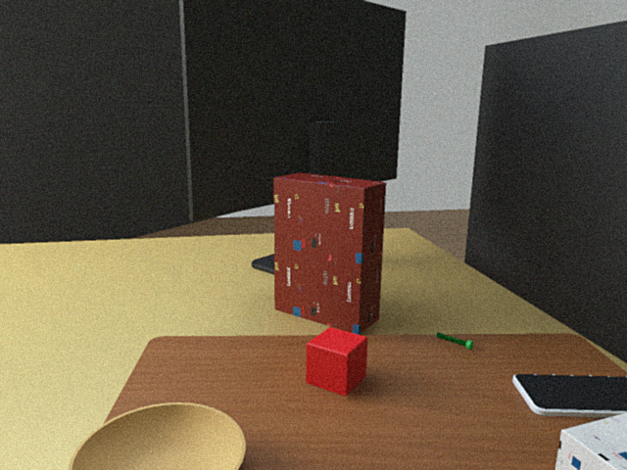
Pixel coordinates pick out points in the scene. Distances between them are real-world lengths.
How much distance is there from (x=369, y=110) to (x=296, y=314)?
51.3cm

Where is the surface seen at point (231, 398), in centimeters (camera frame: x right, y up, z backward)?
(-9.1, -18.1, -56.7)

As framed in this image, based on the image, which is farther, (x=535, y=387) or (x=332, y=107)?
(x=332, y=107)

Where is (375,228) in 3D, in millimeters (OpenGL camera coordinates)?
(86, 9, -717)

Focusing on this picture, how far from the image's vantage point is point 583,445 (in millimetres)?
392

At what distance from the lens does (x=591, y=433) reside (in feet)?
1.330

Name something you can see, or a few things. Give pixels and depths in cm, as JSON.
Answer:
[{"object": "monitor", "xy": [287, 97], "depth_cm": 89.0}, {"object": "phone", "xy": [595, 397], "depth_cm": 57.0}, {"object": "bolt", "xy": [456, 340], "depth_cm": 69.8}, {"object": "box", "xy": [329, 249], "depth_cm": 72.2}]

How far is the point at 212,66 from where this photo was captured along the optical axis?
2.480ft

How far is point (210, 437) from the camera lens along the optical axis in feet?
1.568

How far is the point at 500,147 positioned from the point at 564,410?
0.802 metres

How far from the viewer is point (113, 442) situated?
18.17 inches

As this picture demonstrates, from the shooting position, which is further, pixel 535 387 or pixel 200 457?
pixel 535 387

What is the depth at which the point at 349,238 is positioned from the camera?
2.295ft

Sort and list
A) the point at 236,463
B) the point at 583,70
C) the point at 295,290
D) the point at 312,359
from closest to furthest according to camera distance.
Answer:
1. the point at 236,463
2. the point at 312,359
3. the point at 295,290
4. the point at 583,70

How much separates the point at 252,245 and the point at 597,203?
27.13 inches

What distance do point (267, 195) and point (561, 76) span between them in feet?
2.036

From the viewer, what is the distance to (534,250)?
1114mm

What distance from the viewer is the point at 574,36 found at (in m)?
0.972
